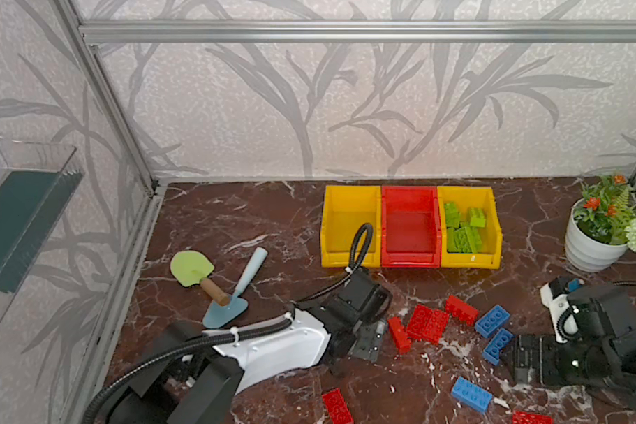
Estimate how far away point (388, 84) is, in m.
1.081
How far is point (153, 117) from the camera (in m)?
1.127
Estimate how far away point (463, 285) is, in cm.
104.8
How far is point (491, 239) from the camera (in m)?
1.070
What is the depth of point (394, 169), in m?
1.251
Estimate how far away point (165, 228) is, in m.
1.147
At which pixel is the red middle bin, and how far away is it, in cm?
(410, 217), 119.4 cm
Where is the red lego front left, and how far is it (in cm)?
(335, 402), 87.3 cm
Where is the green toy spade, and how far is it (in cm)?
(188, 267), 107.4 cm
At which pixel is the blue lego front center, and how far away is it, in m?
(471, 394), 0.886 m
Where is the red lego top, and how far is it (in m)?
(457, 307), 0.986 m
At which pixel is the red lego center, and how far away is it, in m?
(426, 323), 0.968 m
